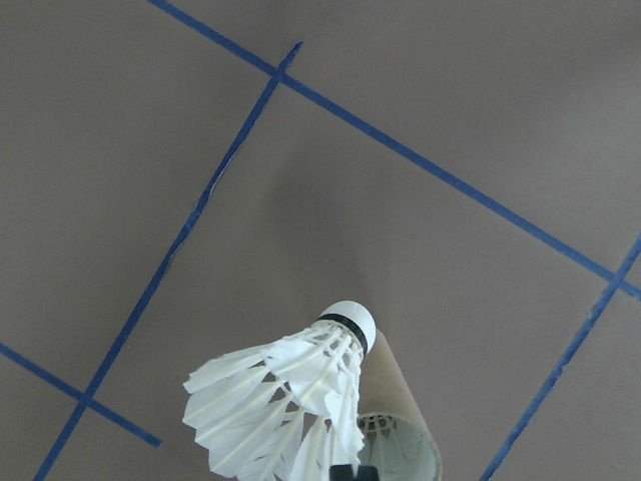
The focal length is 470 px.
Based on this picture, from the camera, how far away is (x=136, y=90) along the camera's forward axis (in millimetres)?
465

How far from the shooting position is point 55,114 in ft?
1.533

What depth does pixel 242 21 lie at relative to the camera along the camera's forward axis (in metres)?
0.461

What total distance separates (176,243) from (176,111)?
129 millimetres

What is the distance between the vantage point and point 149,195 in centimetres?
46.8

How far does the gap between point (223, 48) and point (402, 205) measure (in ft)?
0.765

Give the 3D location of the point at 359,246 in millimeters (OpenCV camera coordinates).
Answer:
(39, -4, 466)

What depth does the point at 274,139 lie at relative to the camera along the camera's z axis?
46.5 centimetres

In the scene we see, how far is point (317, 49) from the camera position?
1.512 feet

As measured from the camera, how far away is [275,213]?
1.533 ft

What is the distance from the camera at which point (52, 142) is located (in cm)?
46.8

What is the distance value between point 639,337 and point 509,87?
0.277m

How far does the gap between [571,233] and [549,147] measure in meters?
0.087

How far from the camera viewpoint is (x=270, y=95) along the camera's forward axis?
463mm

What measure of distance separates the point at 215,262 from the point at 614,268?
0.393m

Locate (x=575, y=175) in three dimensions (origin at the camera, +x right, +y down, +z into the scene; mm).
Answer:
(249, -72, 460)

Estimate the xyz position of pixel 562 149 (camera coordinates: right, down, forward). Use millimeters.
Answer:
(236, -97, 459)

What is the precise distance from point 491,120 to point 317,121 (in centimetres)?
16.9
